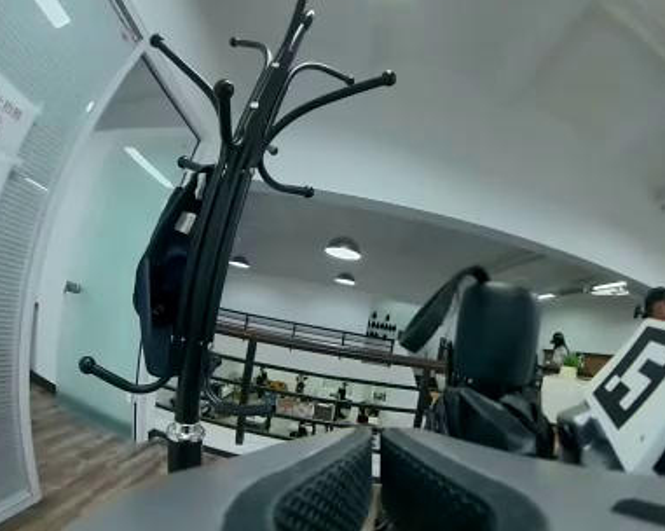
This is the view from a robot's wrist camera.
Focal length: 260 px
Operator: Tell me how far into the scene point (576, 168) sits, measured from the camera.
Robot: 2.038 m
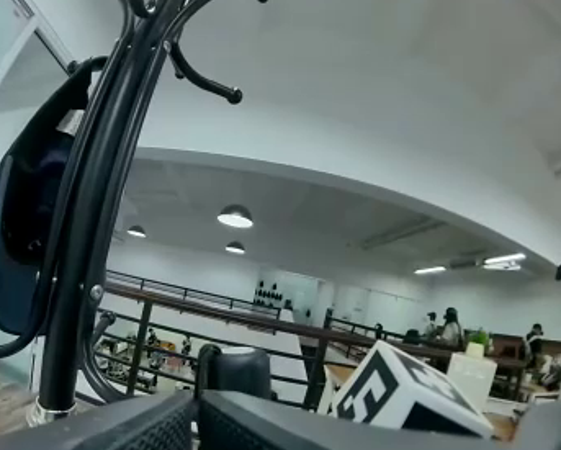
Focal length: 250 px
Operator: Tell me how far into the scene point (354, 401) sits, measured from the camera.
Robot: 0.135 m
